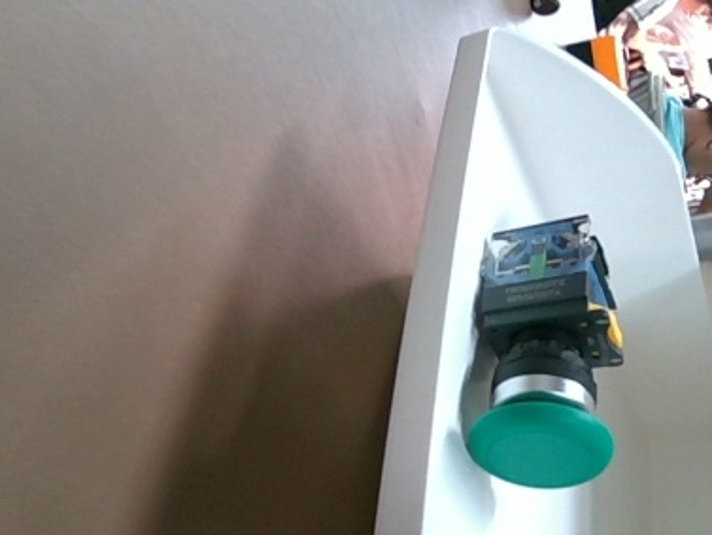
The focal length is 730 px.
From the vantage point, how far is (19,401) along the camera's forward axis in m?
0.17

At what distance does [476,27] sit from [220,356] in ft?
1.34

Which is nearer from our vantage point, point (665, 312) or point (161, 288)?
point (161, 288)

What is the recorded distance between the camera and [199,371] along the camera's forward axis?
0.22m

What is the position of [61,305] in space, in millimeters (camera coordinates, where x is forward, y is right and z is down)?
(179, -68, 9)

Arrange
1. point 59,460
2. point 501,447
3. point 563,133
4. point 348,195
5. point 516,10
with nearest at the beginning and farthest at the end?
point 59,460, point 501,447, point 563,133, point 348,195, point 516,10

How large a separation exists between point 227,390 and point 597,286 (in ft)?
0.39

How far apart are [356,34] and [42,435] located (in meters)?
0.24

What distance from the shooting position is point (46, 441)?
0.17 m

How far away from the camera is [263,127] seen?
0.881 ft

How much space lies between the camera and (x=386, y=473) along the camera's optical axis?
0.16 meters

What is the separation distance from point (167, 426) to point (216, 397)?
2.2cm

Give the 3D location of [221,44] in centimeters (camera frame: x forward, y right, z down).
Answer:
(25.3, -4.3, -7.3)

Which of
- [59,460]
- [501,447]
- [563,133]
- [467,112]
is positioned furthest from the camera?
[563,133]

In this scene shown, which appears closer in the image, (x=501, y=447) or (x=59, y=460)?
(x=59, y=460)

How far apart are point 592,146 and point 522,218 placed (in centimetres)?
4.7

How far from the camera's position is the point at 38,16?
18.7 cm

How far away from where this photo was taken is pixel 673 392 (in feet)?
1.07

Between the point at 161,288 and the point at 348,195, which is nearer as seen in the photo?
the point at 161,288

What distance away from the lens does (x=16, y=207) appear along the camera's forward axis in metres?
0.17

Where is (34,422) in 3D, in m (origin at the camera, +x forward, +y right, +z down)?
(0.167, -0.070, 0.034)

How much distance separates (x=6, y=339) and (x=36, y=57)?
67 millimetres

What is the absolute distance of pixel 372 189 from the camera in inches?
13.59
